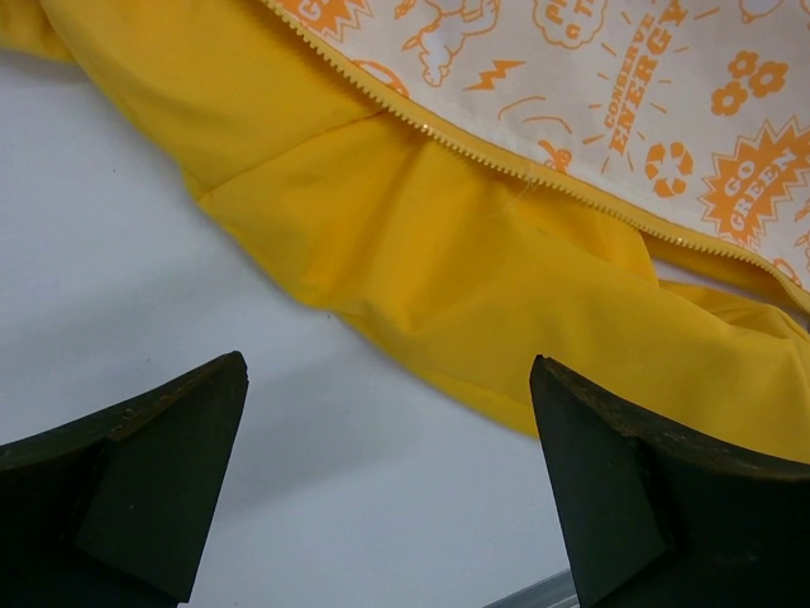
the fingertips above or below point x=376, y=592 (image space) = above
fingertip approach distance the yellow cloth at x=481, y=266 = 3.3 inches
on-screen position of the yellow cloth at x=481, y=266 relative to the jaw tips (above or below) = above
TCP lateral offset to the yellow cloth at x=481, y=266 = right by 1.6 inches
